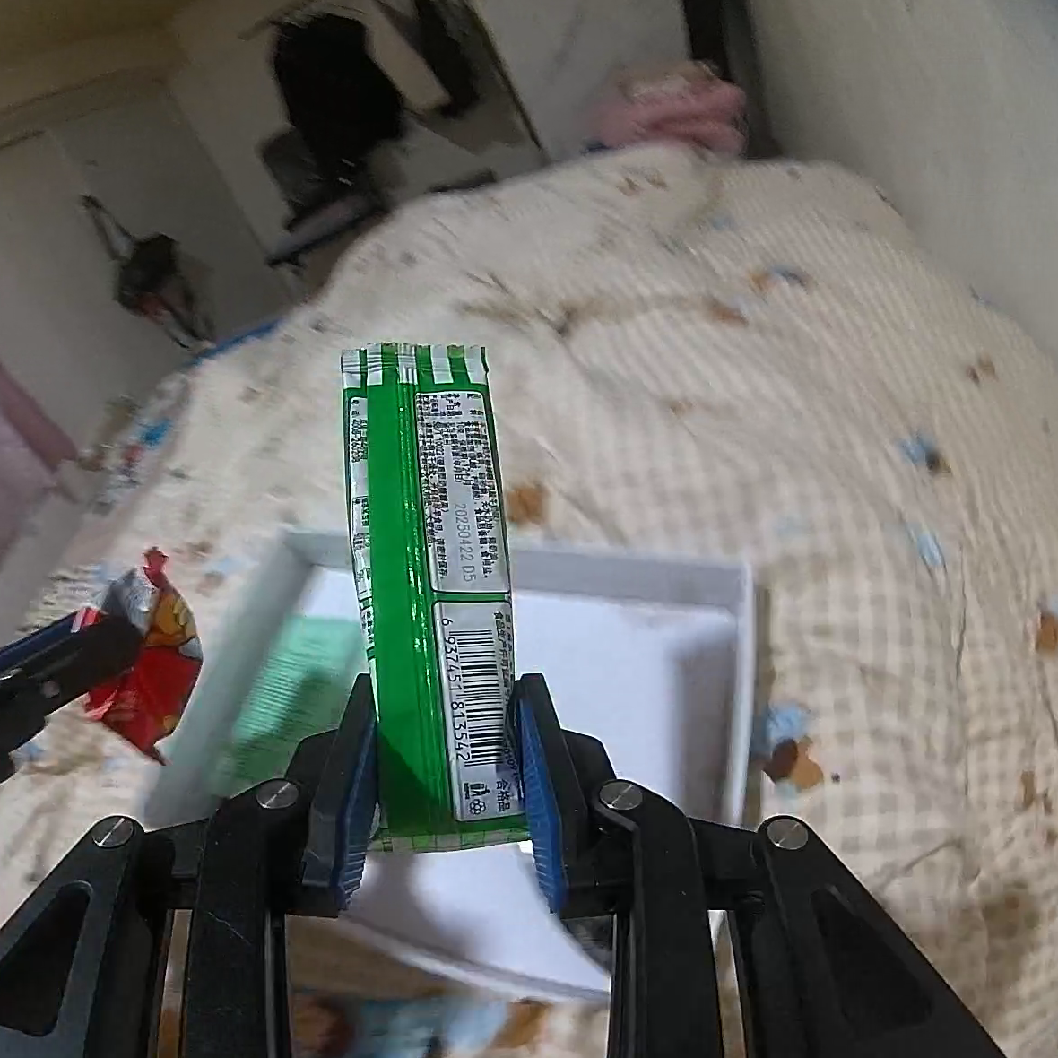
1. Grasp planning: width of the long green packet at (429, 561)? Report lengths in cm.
3.4
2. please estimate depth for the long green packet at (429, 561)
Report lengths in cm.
12.0
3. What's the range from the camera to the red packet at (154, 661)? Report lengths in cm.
16.7
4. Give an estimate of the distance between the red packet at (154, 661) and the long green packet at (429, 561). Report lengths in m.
0.112
